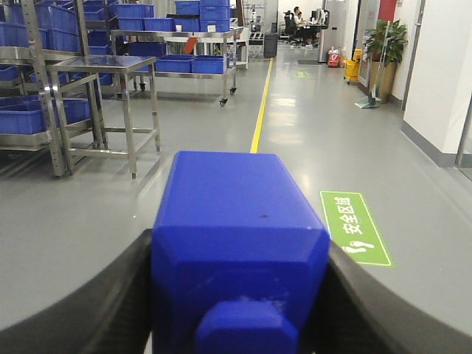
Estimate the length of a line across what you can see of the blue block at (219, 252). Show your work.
Actual size ≈ 4.4 cm
Endpoints: (151, 252), (328, 252)
Size in pixels = 328 − 151 = 177 px
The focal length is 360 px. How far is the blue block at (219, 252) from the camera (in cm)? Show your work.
Depth = focal length × actual size / size in pixels = 360 × 4.4 / 177 = 8.9 cm
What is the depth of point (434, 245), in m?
1.89
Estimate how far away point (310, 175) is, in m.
2.67
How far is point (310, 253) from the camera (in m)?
0.09
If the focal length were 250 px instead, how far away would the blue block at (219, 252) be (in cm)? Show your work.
Depth = focal length × actual size / size in pixels = 250 × 4.4 / 177 = 6.2 cm
